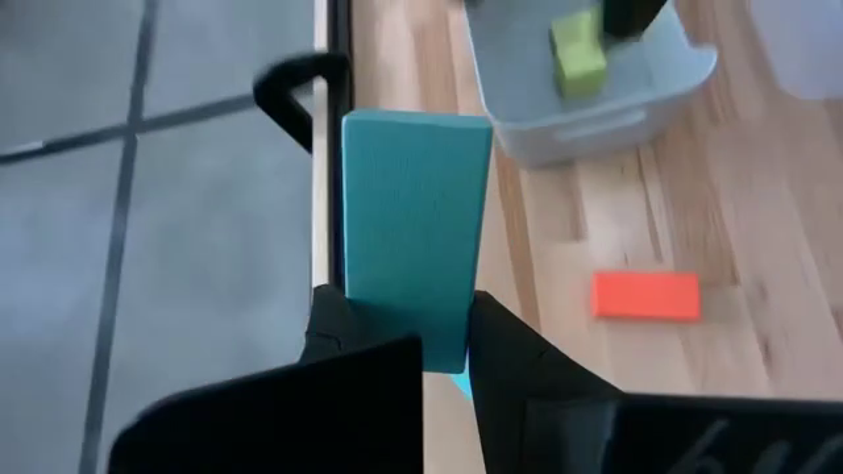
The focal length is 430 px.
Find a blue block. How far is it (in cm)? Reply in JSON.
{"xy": [415, 231], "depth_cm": 9.3}
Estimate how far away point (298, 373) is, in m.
0.046
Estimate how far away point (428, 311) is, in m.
0.100
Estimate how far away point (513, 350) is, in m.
0.078
